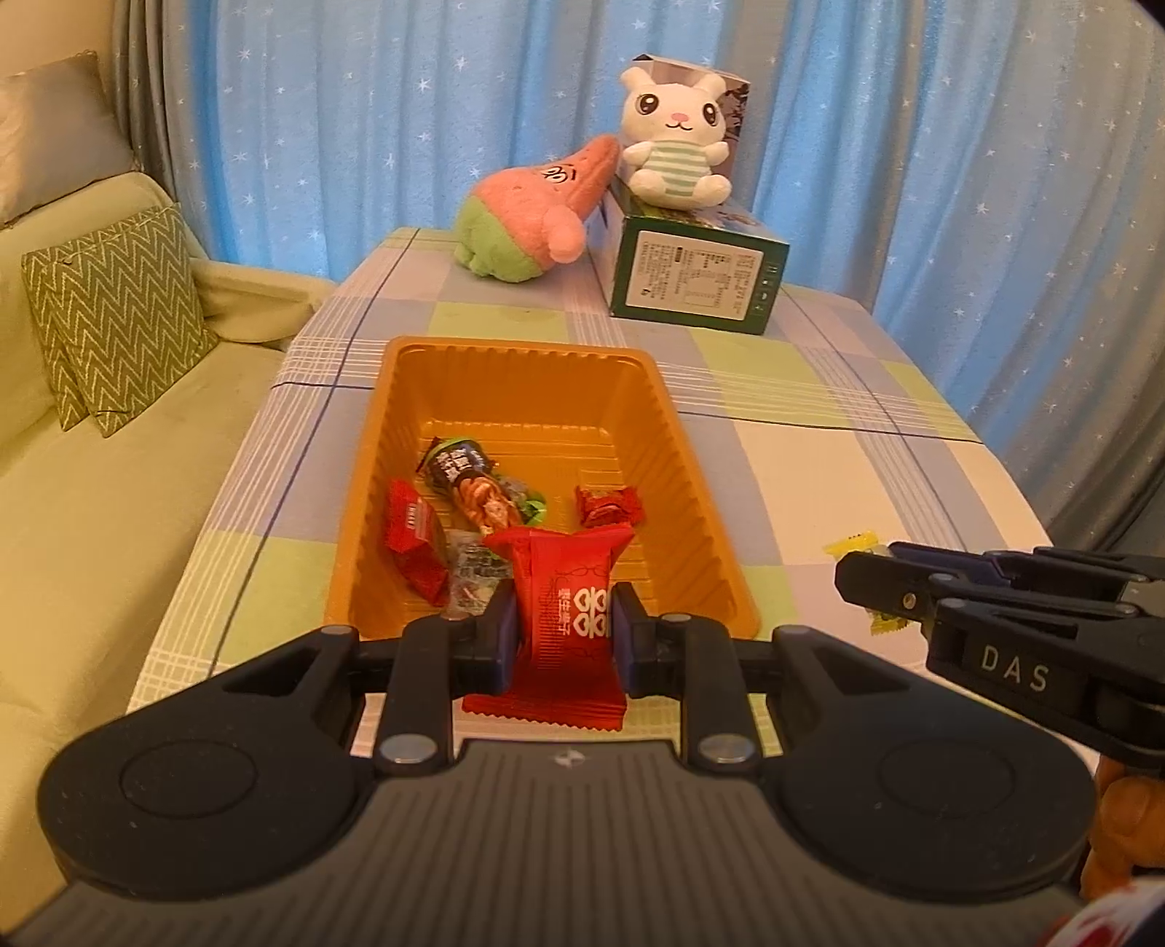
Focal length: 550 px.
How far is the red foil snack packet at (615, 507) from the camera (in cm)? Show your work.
True span ~ 4.6 cm
Edge pixels: (577, 507), (641, 507)
Span in pixels = 641 - 577 = 64 px
Distance from the camera = focal length * true span / span in pixels = 550 * 4.6 / 64 = 39.5 cm
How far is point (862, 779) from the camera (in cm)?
4.9
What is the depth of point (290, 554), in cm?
32.3
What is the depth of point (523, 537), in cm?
15.6
